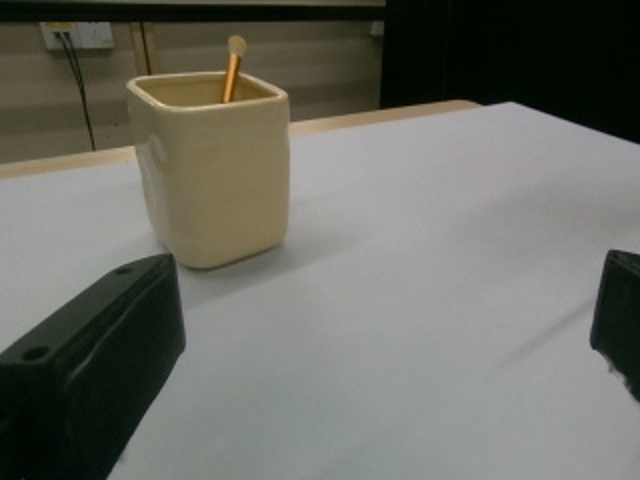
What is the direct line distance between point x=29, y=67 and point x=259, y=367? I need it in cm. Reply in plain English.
135.6 cm or so.

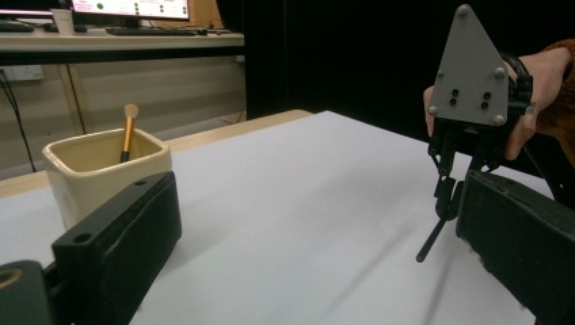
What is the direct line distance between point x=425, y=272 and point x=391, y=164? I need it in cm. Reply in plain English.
25.0 cm or so.

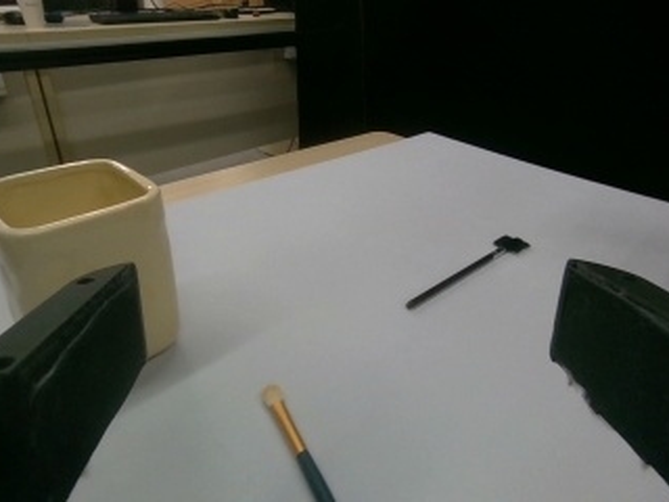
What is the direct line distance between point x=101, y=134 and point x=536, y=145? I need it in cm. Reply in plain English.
128.0 cm or so.

